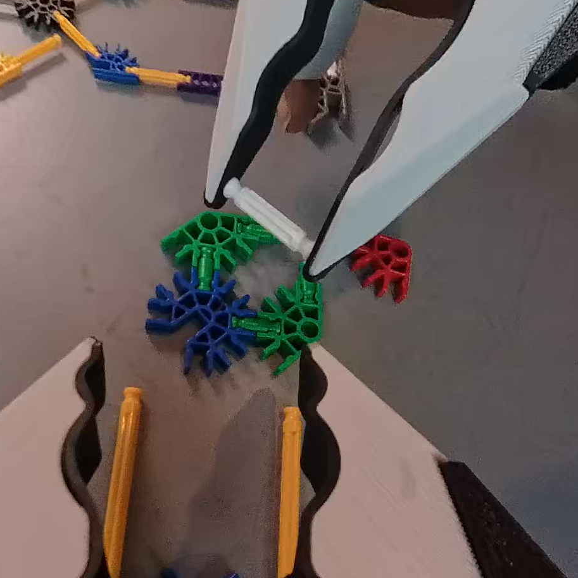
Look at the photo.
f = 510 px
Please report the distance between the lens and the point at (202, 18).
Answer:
24.7 cm
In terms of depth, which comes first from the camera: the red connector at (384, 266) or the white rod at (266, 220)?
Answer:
the white rod
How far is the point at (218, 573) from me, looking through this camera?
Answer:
13.9 cm
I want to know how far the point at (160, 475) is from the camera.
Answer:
14.9 cm
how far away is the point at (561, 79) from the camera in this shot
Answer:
15.6 cm
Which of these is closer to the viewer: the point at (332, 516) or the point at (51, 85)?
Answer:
the point at (332, 516)
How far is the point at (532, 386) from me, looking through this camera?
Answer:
20.7 cm
